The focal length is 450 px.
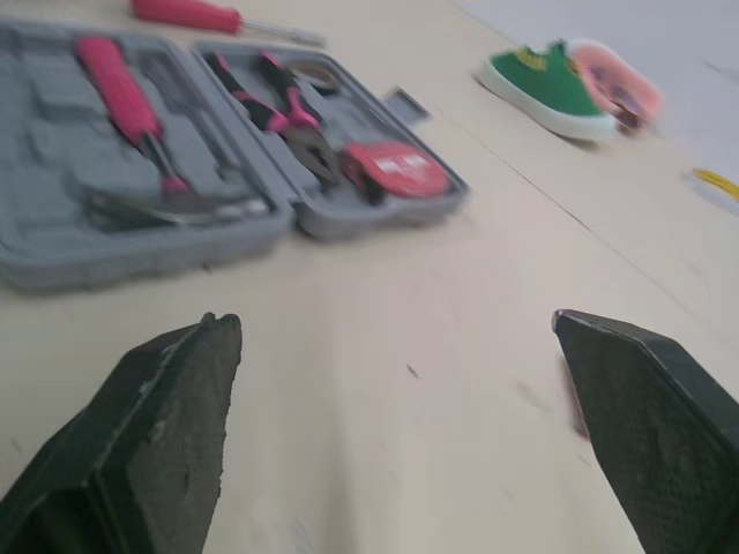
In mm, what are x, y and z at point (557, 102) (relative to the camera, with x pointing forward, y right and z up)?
(492, 199, 188)

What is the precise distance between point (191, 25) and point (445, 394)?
0.372 metres

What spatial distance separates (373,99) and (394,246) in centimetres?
14.9

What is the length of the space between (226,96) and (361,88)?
11.6 cm

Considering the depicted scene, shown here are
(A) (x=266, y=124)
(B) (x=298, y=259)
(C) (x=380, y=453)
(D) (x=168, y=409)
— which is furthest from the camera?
(A) (x=266, y=124)

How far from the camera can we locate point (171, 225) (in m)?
0.200

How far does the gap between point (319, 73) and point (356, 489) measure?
322 mm

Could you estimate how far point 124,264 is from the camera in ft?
0.582

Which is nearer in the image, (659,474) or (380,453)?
(659,474)

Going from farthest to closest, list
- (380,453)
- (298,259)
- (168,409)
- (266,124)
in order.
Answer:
(266,124), (298,259), (380,453), (168,409)

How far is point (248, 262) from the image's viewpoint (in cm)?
21.4

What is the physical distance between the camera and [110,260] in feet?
0.567

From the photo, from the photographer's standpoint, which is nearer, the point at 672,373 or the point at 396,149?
the point at 672,373

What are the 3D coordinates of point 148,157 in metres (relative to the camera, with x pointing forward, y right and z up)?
(0.228, -0.113, 0.060)

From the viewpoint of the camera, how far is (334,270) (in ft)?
0.752

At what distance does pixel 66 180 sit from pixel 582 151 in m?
0.470

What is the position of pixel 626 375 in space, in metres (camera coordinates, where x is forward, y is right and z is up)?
(0.074, 0.041, -0.016)

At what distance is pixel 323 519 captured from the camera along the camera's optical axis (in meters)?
0.147

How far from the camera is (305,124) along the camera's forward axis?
0.962ft

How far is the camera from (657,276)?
1.122 feet

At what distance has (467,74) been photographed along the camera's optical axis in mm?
551

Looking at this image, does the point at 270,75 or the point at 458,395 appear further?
the point at 270,75

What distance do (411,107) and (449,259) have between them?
0.138 m
